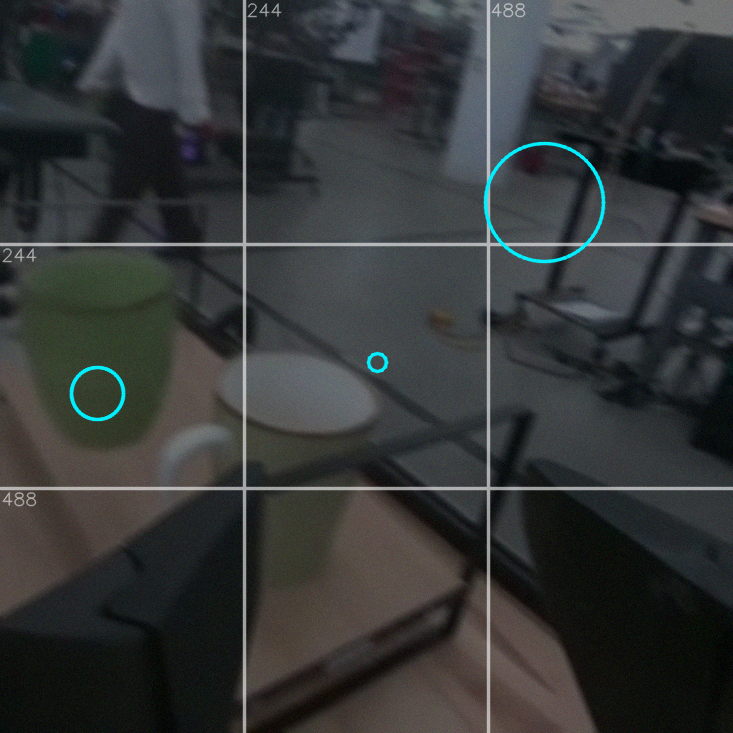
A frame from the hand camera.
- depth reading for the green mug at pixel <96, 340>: 36.0 centimeters
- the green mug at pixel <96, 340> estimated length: 12.2 centimeters
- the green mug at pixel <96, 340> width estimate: 8.2 centimeters
